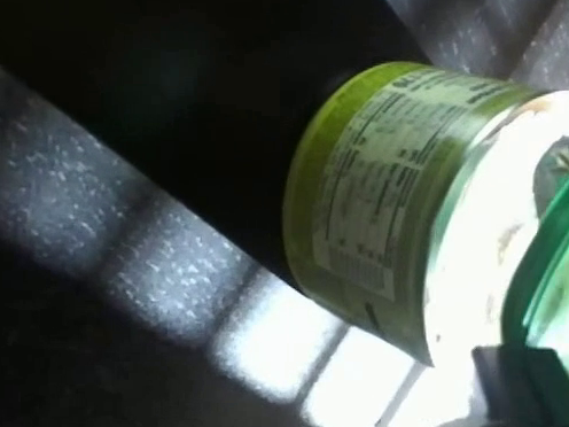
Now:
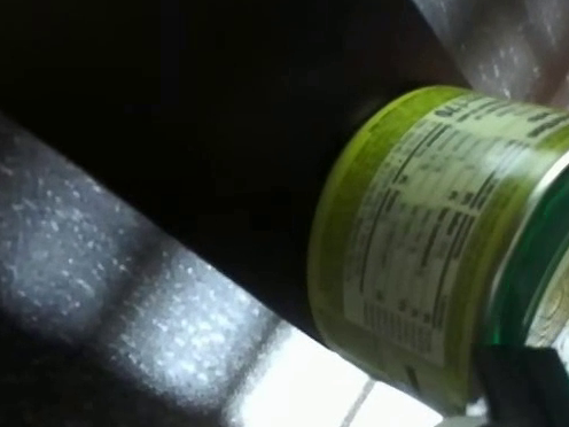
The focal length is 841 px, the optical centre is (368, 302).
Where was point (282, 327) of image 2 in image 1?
[261, 273]
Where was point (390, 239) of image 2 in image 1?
[350, 192]
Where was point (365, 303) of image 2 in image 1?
[330, 249]
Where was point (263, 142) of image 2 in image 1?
[241, 109]
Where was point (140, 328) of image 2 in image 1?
[135, 268]
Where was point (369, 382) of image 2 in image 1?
[343, 325]
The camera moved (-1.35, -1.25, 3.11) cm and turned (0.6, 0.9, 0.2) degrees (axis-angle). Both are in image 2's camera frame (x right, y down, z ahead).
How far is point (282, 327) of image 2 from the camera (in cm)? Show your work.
Match in image 1: (261, 273)
Lens distortion: small
With the camera's turn undone = (261, 273) rotated by (-0.6, -0.9, -0.2) degrees = (247, 282)
Shift in y = 282 - 327 = -45 px
Pixels from centre = 282 - 302 = -20 px
Depth = (focal length * move down - pixels from centre * move ahead) / shift = (841 * (-1.25) - (-20) * 3.11) / (-45) = (-1051.25 - (-62.2)) / (-45) = -989.05 / (-45) = 22.0 cm
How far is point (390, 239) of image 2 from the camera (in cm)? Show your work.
Match in image 1: (350, 192)
Lens distortion: small
With the camera's turn undone = (350, 192) rotated by (-0.6, -0.9, -0.2) degrees = (336, 201)
Shift in x = 336 - 390 = -54 px
Pixels from centre = 336 - 368 = -32 px
Depth = (focal length * move right - pixels from centre * move ahead) / shift = (841 * (-1.35) - (-32) * 3.11) / (-54) = (-1135.35 - (-99.52)) / (-54) = -1035.83 / (-54) = 19.2 cm
